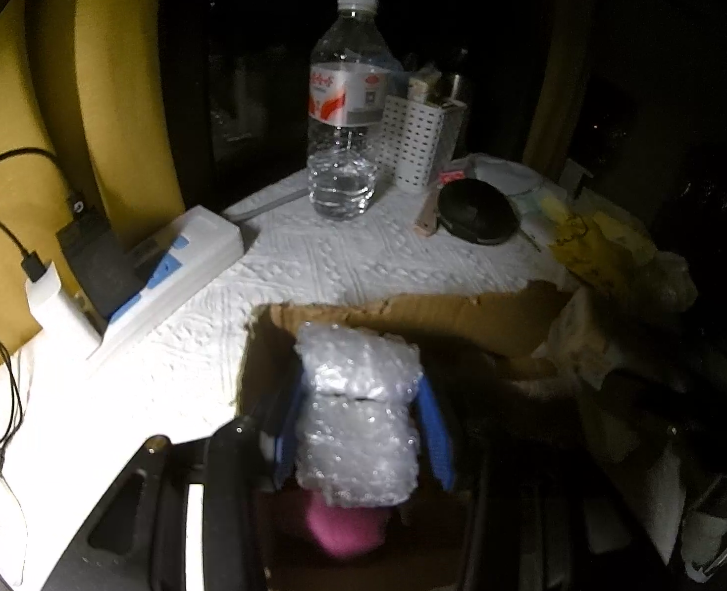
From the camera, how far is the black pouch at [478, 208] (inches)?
10.8 inches
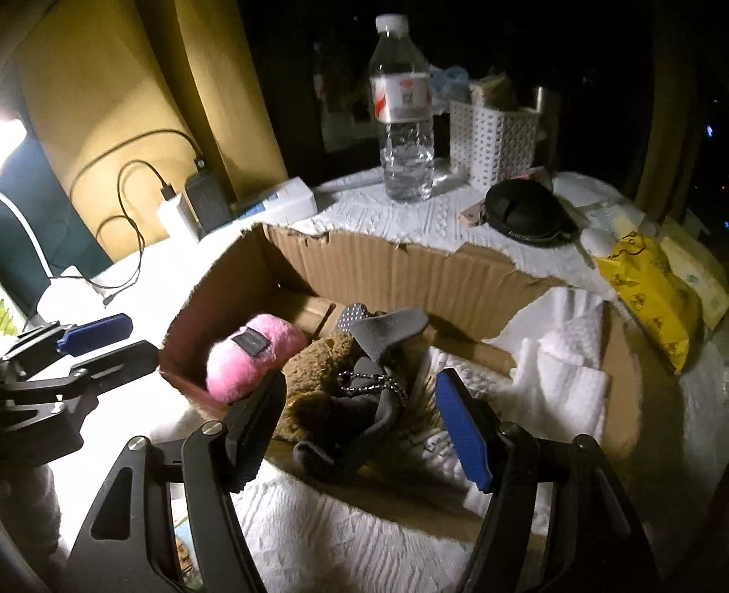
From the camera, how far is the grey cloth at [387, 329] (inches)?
6.2 inches
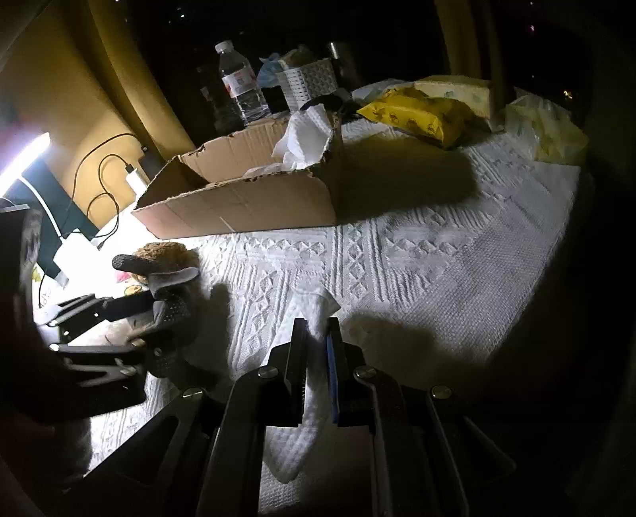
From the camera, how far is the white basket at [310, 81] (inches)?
15.7 inches
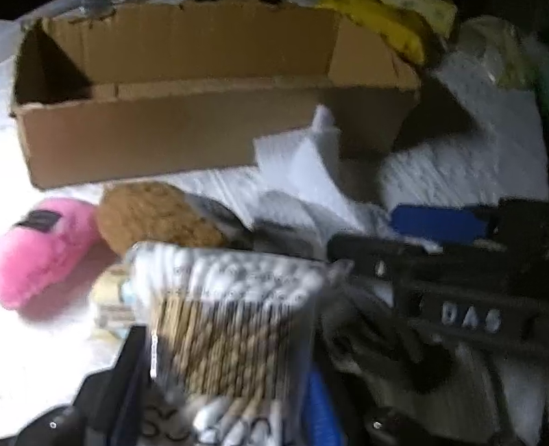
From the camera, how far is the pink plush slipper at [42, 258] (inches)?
6.6 inches
